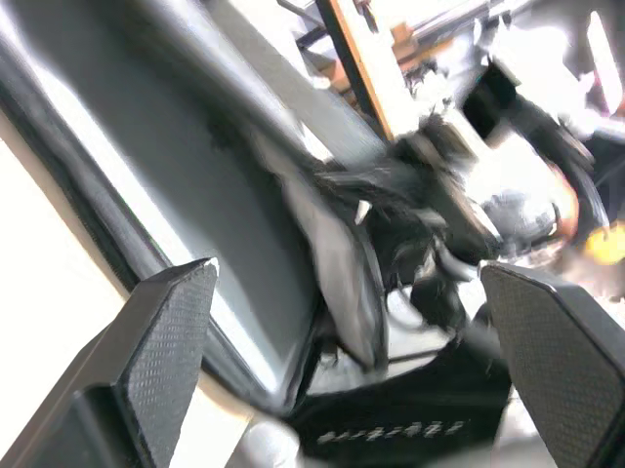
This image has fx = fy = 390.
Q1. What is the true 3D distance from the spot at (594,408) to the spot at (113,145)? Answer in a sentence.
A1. That's roughly 21.8cm.

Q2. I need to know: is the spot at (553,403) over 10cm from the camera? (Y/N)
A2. N

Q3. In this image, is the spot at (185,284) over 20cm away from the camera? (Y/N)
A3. N

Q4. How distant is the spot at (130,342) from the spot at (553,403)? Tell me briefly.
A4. Somewhere around 8.0cm.

